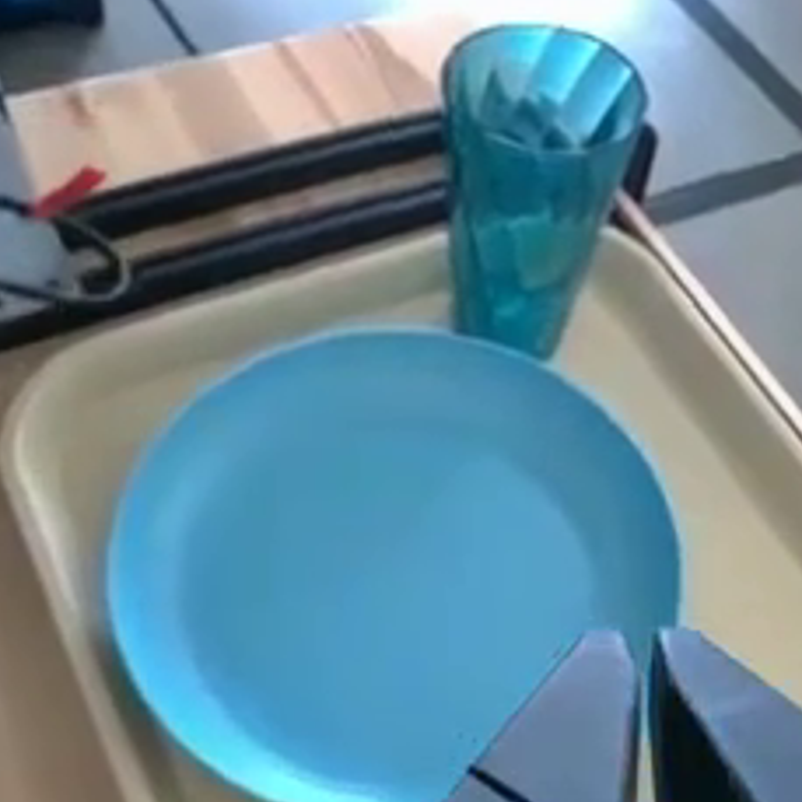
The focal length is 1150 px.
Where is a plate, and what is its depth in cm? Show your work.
Position in the image: (393, 509)
Opposite edges: (161, 723), (583, 393)
Span in pixels = sqrt((583 - 161)^2 + (723 - 393)^2) = 536 px
Physical span: about 24.8 cm
Distance = focal length * physical span / span in pixels = 1150 * 24.8 / 536 = 53.2 cm
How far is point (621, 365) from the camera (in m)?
0.629
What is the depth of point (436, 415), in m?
0.570
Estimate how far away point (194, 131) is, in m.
0.680
